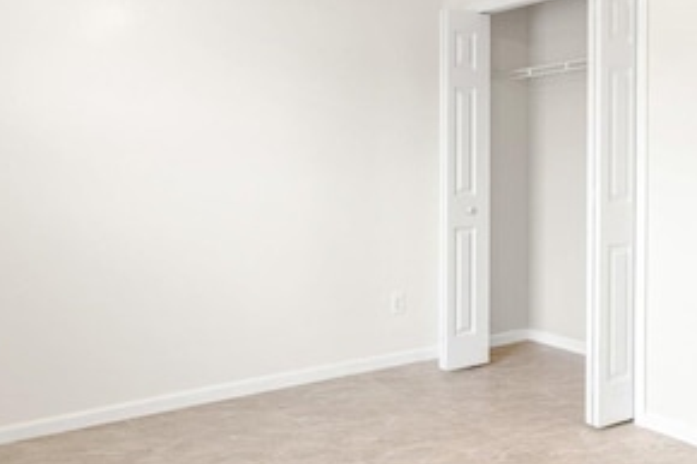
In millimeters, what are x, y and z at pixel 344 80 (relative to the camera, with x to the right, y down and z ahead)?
(-10, -910, 4563)

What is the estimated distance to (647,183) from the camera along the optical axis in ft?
11.5

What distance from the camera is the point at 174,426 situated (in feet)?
13.0

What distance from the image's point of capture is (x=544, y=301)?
17.5ft

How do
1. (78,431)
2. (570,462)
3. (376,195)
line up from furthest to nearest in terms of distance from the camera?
(376,195)
(78,431)
(570,462)

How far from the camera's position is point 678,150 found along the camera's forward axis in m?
3.34

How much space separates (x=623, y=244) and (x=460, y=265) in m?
1.36

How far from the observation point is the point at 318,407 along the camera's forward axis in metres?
4.16

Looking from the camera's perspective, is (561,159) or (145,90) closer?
(145,90)

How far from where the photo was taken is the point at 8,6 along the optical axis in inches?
143

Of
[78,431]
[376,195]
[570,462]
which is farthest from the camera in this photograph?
[376,195]

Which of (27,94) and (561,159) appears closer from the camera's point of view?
(27,94)

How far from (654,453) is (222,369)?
2256 millimetres

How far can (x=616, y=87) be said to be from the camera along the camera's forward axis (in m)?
3.52

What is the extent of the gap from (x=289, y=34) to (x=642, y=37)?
196cm

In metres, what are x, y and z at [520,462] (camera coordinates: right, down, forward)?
(0.74, 0.98, 3.31)

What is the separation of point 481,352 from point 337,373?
3.03ft

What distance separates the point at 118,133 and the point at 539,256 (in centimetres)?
290

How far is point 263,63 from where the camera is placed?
429 centimetres

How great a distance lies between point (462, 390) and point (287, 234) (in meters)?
1.32

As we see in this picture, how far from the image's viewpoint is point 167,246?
13.5ft

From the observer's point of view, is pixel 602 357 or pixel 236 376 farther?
pixel 236 376

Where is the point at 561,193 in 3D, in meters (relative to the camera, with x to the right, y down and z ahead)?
(1.46, -0.26, 5.10)
